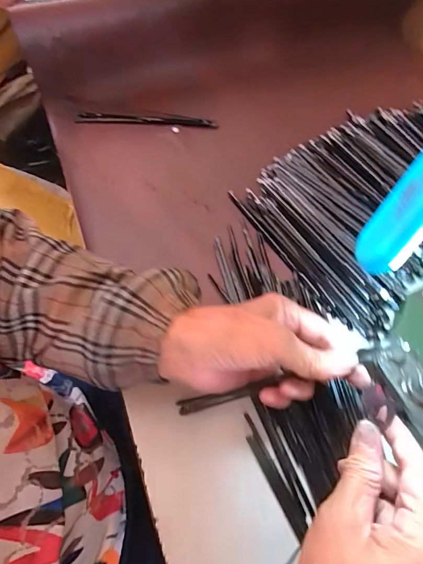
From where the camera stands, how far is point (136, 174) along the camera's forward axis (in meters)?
0.43

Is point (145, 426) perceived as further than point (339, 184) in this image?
No

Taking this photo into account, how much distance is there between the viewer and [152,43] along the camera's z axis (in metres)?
0.47

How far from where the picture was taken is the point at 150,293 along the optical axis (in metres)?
0.25

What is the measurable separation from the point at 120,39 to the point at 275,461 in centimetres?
51.8

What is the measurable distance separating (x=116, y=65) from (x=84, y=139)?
0.12 metres

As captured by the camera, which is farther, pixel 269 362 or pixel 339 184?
pixel 339 184

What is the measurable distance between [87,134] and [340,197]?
329 millimetres

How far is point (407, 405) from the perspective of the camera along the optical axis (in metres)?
0.30

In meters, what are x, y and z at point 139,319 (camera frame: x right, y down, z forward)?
(-0.050, 0.025, 0.249)

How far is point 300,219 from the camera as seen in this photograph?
39.7 cm

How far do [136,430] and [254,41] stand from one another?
0.53 metres

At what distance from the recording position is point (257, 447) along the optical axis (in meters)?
0.31

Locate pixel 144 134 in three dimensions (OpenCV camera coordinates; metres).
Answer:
(-0.088, -0.196, 0.469)

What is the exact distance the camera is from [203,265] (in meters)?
0.39

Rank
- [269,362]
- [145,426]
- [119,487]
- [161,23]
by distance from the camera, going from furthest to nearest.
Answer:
[161,23] → [119,487] → [145,426] → [269,362]

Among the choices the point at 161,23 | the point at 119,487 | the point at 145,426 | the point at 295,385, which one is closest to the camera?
the point at 295,385

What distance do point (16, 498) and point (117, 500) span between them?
0.410 ft

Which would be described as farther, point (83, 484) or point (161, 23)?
point (161, 23)

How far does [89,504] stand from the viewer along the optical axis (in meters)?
0.32

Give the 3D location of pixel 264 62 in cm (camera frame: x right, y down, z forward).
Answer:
(8.1, -33.7, 53.5)

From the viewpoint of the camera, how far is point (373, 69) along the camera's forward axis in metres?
0.59

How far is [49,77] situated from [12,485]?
1.525ft
